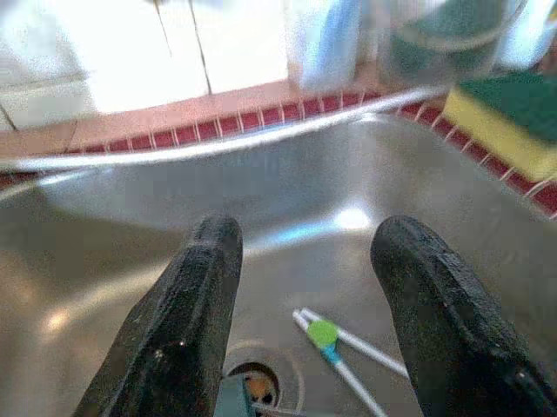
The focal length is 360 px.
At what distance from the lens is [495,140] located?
235mm

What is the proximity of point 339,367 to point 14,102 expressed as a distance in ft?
1.25

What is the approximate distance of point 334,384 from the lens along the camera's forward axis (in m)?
0.30

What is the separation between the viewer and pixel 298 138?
1.058 feet

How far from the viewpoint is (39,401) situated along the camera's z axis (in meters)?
0.29

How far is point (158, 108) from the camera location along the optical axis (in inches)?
13.89

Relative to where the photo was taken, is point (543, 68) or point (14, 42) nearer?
point (14, 42)

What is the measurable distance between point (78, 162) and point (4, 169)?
0.06 m

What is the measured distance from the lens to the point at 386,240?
98 millimetres

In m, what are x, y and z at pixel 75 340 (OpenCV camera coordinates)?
(-0.198, 0.128, 0.333)

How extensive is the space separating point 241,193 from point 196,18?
168 millimetres

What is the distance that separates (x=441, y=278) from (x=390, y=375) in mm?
263

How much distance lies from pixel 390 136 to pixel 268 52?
0.498ft

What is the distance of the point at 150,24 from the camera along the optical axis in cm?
31.8

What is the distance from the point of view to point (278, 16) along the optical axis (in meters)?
0.34

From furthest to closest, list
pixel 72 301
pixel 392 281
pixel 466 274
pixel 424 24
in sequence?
pixel 72 301, pixel 424 24, pixel 392 281, pixel 466 274

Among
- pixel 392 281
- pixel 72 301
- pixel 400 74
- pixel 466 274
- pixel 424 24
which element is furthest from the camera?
pixel 72 301

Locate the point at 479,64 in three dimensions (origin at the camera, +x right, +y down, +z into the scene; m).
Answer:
(0.161, -0.116, 0.285)

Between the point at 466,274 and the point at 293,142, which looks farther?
the point at 293,142

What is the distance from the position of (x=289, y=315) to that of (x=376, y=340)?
0.277ft

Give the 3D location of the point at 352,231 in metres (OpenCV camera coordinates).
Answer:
(0.078, 0.027, 0.392)

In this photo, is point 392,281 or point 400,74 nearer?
point 392,281

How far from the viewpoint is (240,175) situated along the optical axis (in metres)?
0.34
